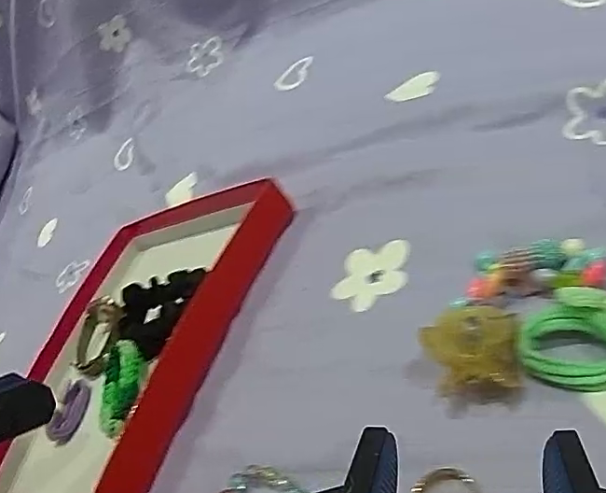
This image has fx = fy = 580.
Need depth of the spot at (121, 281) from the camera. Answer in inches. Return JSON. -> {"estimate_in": 19.5}
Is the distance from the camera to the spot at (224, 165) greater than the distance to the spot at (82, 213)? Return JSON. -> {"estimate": false}
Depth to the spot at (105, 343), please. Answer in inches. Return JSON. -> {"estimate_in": 17.3}
